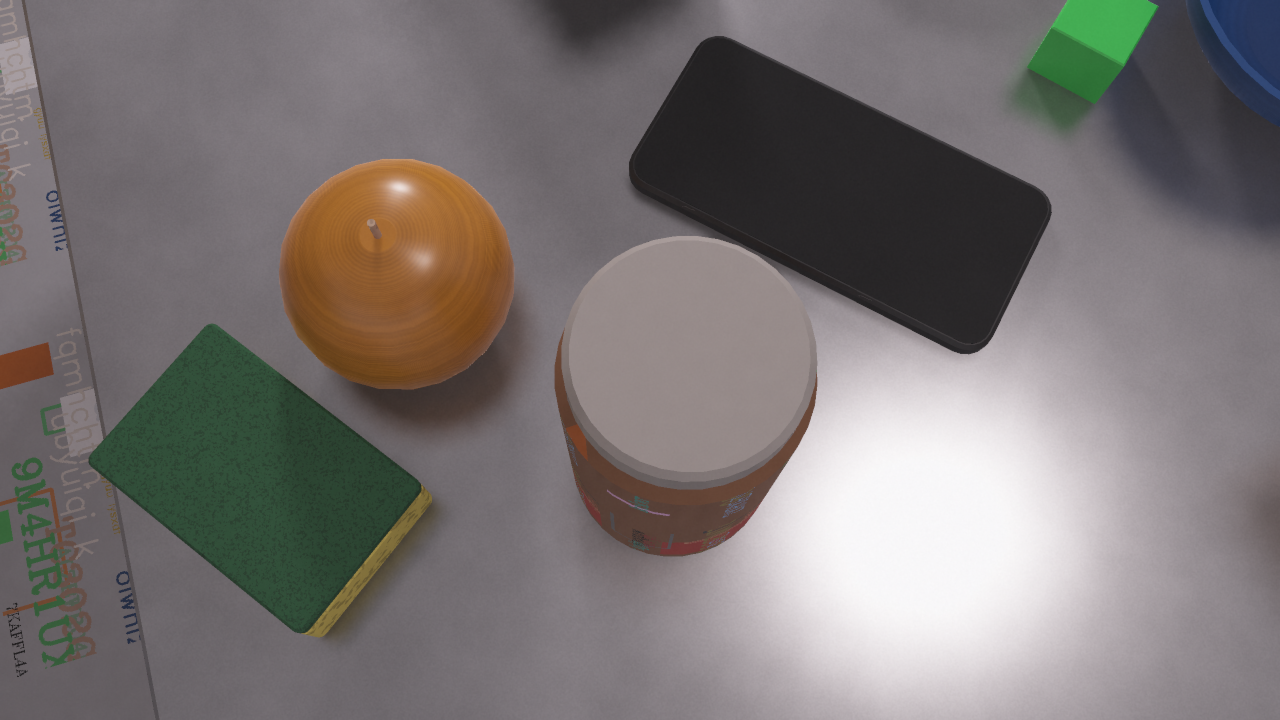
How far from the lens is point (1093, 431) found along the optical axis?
1.419 ft

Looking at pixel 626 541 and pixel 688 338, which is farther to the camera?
pixel 626 541

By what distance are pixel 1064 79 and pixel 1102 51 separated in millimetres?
25

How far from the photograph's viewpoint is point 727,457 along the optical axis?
0.952ft

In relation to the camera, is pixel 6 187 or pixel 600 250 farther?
pixel 6 187

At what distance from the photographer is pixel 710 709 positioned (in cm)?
40.5

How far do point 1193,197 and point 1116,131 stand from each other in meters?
0.04

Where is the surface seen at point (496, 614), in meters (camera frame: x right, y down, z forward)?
(-0.049, 0.087, 0.413)

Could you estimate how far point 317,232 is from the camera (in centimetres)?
37.8

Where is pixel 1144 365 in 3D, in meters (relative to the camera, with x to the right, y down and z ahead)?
(0.184, 0.002, 0.439)

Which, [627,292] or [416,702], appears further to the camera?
[416,702]

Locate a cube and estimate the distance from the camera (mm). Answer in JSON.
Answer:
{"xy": [1091, 43], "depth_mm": 442}

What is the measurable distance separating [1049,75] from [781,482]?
19.3 centimetres

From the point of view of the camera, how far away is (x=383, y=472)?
396mm

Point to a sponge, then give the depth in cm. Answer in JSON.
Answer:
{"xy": [261, 481], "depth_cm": 39.5}

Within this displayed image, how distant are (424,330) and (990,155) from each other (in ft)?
0.75

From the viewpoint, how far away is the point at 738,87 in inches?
18.10

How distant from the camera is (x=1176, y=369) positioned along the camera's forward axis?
43.9cm

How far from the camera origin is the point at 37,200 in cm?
120.6
